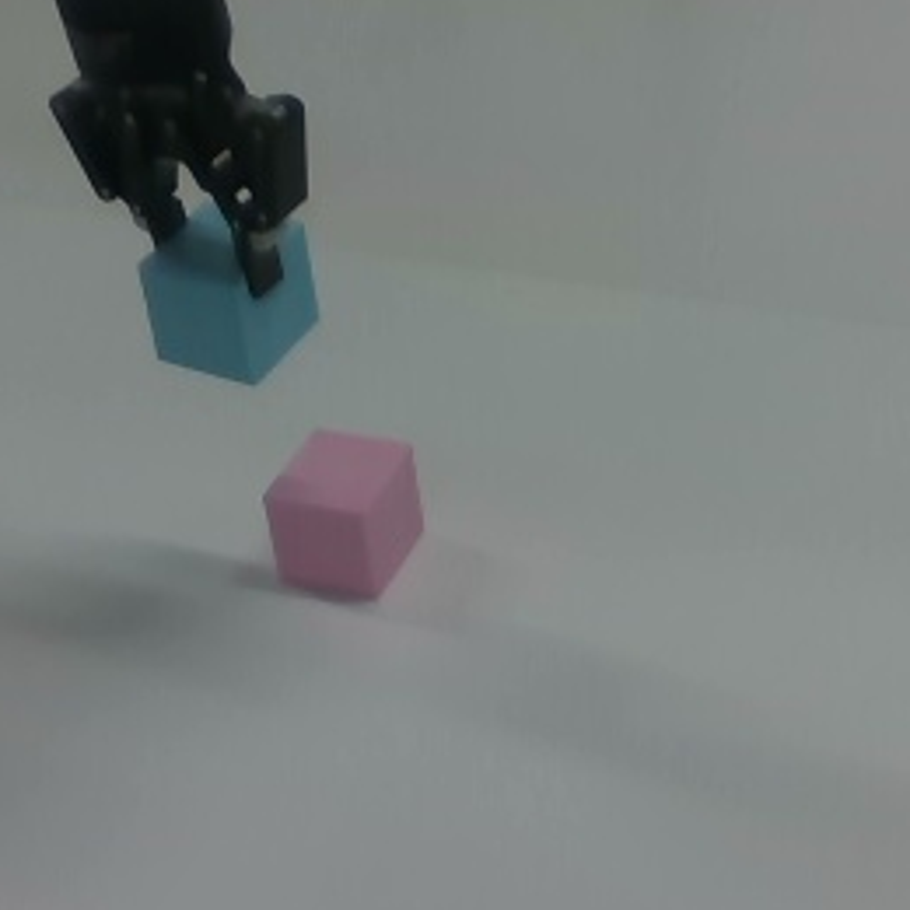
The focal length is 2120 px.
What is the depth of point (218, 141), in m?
0.982
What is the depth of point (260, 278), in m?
1.023
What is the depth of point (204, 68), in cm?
95.8
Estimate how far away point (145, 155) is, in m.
1.011
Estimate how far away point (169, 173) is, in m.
1.040
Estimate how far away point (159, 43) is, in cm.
94.3
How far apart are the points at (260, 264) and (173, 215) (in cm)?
6.1
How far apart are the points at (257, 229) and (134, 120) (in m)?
0.076
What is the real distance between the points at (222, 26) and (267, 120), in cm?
5.0
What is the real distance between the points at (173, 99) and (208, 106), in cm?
2.1
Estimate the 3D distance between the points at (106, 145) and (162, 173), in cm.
3.0
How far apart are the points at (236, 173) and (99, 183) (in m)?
0.084
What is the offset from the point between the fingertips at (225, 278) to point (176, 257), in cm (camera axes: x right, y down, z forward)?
-2.5, -1.1, 0.7
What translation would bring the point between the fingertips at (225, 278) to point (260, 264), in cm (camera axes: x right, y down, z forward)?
1.9, -0.5, -3.3
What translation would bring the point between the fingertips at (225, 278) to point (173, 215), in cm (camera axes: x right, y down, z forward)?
-2.6, -3.1, 0.0
